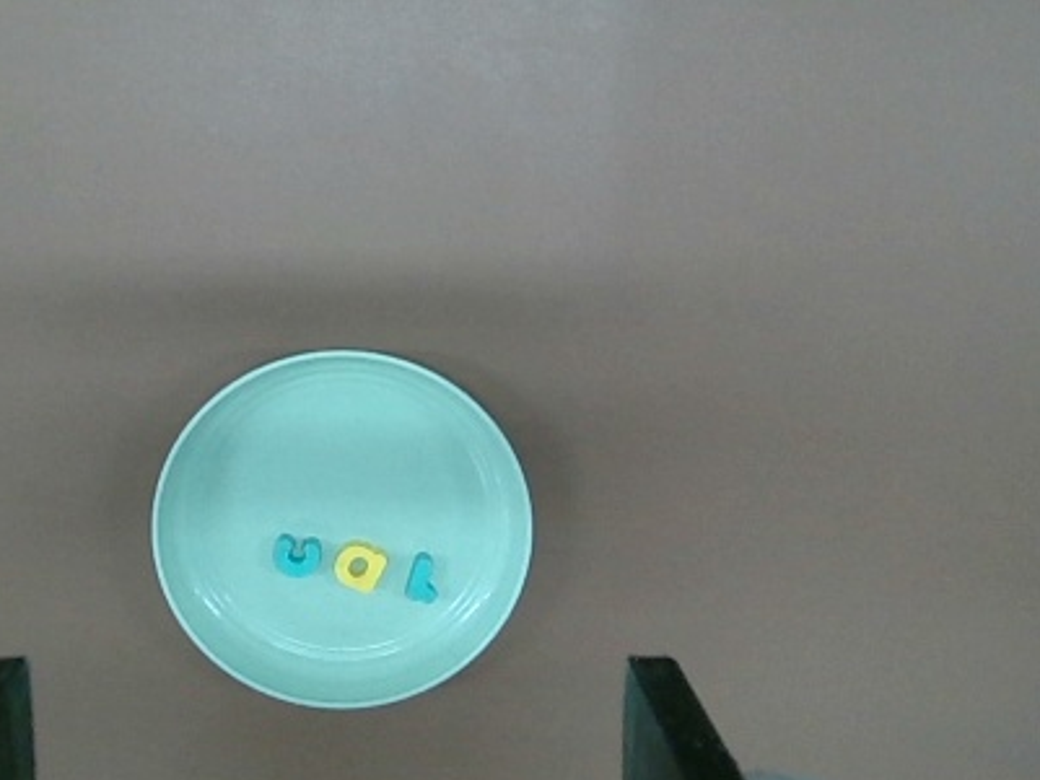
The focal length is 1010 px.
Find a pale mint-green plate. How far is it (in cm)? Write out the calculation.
Position in the image: (343, 506)
Edges: (154, 528), (530, 528)
Apparent span = 530 − 154 = 376 px
Physical span ≈ 19.7 cm
Depth = focal length × physical span / apparent span = 1010 × 19.7 / 376 = 52.9 cm
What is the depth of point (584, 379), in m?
0.541
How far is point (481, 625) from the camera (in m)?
0.537
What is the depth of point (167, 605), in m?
0.556
